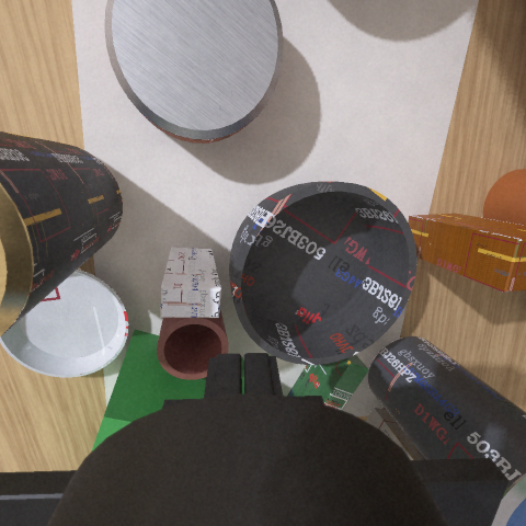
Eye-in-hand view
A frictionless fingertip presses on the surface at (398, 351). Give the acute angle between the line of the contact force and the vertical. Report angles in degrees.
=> 90 degrees
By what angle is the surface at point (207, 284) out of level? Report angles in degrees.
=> 88 degrees
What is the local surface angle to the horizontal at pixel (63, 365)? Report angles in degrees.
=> 54 degrees
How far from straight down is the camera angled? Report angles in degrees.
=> 22 degrees
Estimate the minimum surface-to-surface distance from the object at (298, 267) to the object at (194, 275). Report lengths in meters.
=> 0.010 metres
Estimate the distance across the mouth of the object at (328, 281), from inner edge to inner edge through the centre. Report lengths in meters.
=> 0.105 metres
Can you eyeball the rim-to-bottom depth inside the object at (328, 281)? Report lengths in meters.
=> 0.039 metres
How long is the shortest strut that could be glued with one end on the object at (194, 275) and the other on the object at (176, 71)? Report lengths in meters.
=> 0.066 metres
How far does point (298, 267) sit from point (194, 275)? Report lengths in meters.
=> 0.091 metres
